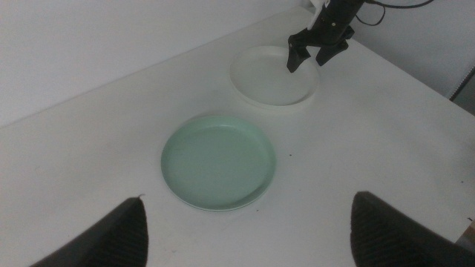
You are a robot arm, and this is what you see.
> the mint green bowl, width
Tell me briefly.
Width-wise, the mint green bowl comes in at 18.6cm.
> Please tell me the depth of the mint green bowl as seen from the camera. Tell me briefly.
Relative to the camera, the mint green bowl sits at a depth of 56.5cm.
